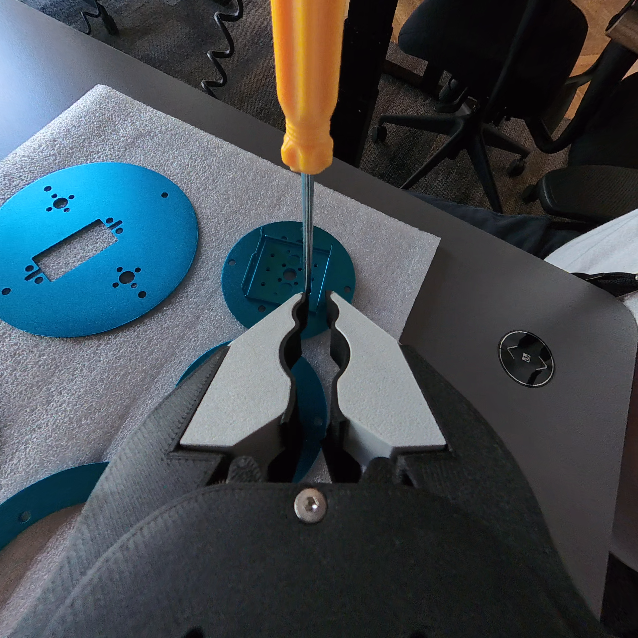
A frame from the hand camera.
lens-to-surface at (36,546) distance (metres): 0.114
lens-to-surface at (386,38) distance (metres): 0.445
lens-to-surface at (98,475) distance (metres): 0.122
